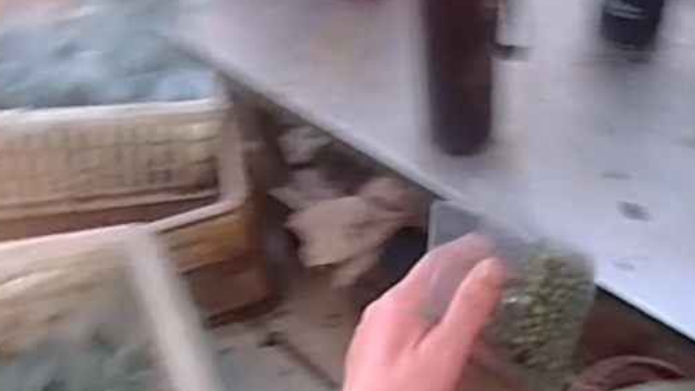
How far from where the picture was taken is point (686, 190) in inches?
21.34

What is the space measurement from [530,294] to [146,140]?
1.929 ft

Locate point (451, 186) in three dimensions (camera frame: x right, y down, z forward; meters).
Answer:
(0.079, -0.007, 0.587)

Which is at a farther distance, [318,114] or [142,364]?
[142,364]

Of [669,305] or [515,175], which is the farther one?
[515,175]

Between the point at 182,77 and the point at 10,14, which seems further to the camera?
the point at 10,14

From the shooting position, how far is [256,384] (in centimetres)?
94.7

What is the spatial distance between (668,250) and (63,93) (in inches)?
28.90

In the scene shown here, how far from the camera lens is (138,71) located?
95.1cm

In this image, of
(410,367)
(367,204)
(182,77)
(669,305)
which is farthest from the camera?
(182,77)

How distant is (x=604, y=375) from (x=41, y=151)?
62.6cm

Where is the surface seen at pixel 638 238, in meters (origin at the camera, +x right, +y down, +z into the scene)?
(0.204, 0.031, 0.528)

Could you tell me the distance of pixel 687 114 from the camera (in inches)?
25.07

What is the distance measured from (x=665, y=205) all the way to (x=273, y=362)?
1.896 ft

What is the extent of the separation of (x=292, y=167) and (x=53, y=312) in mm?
292

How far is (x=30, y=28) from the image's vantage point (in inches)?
39.63

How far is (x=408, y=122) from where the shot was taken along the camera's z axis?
0.623m

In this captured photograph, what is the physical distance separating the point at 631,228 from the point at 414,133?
0.184m

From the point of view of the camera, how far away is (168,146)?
91.6 cm

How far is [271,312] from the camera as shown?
1.043 meters

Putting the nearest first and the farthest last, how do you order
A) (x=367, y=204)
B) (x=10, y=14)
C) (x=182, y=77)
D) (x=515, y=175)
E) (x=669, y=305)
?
1. (x=669, y=305)
2. (x=515, y=175)
3. (x=367, y=204)
4. (x=182, y=77)
5. (x=10, y=14)

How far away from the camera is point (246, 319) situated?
3.357ft

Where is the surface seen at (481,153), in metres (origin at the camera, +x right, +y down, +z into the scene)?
(0.105, -0.033, 0.600)
